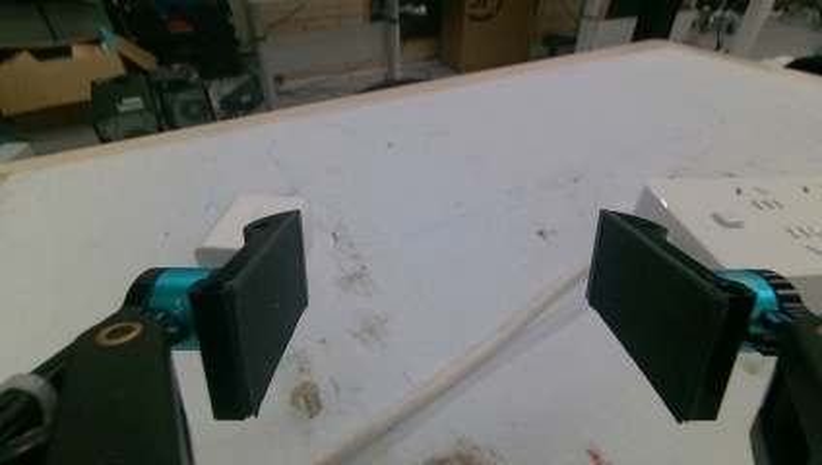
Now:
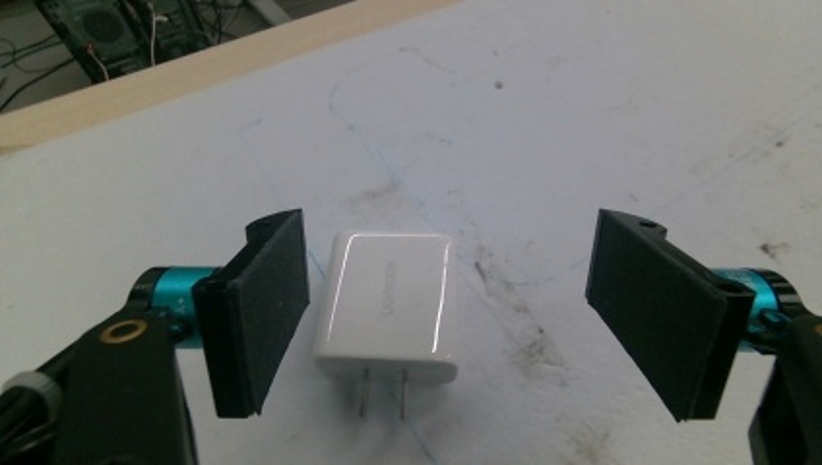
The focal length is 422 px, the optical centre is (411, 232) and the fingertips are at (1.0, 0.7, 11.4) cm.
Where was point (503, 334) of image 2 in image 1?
[336, 268]
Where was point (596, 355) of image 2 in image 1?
[396, 281]
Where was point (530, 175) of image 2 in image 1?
[391, 190]
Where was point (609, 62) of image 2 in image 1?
[473, 135]
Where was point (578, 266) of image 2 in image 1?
[405, 237]
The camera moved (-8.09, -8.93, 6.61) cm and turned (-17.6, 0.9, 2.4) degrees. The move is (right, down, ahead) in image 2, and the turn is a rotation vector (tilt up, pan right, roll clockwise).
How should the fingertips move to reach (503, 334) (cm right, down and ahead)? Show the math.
Same point in image 1: (336, 268)
Lens distortion: small
Without the rotation = (336, 268) rotated by (17.6, -0.9, -2.4) degrees = (326, 140)
Shift in y = 140 − 334 = -194 px
Pixels from centre = 140 − 232 = -92 px
Depth = (focal length × move down − pixels from centre × move ahead) / shift = (422 × (-8.93) − (-92) × 6.61) / (-194) = (-3768.46 − (-608.12)) / (-194) = -3160.34 / (-194) = 16.3 cm
Right of the camera = (x − centre x) × depth / focal length = (503 − 411) × 16.3 / 422 = 3.6 cm
Down from the camera = (y − centre y) × depth / focal length = (334 − 232) × 16.3 / 422 = 3.9 cm
From the fingertips = (right, down, depth) − fingertips = (3.6, 3.9, 16.3) − (1.0, 0.7, 11.4) = (2.6, 3.2, 4.9) cm
Between the fingers? no
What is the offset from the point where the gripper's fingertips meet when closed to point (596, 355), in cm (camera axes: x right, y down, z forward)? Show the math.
Same point in image 1: (396, 281)
Lens distortion: small
Without the rotation = (396, 281) rotated by (17.6, -0.9, -2.4) degrees = (388, 151)
Shift in x = 388 − 596 = -208 px
Pixels from centre = 388 − 411 = -23 px
Depth = (focal length × move right − pixels from centre × move ahead) / shift = (422 × (-8.09) − (-23) × 6.61) / (-208) = (-3413.98 − (-152.03)) / (-208) = -3261.95 / (-208) = 15.7 cm
Right of the camera = (x − centre x) × depth / focal length = (596 − 411) × 15.7 / 422 = 6.9 cm
Down from the camera = (y − centre y) × depth / focal length = (355 − 232) × 15.7 / 422 = 4.6 cm
From the fingertips = (right, down, depth) − fingertips = (6.9, 4.6, 15.7) − (1.0, 0.7, 11.4) = (5.9, 3.9, 4.3) cm
Between the fingers? no
